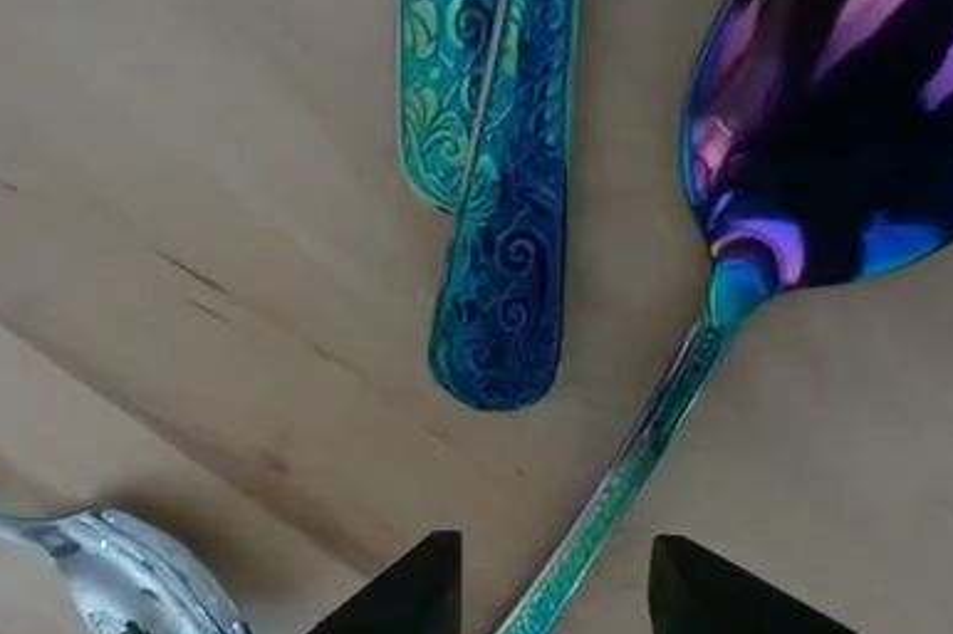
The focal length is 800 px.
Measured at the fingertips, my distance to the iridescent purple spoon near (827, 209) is six centimetres.
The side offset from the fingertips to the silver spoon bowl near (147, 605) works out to seven centimetres to the left.
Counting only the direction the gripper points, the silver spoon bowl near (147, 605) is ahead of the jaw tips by three centimetres.
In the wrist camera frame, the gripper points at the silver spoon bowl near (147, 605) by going down.
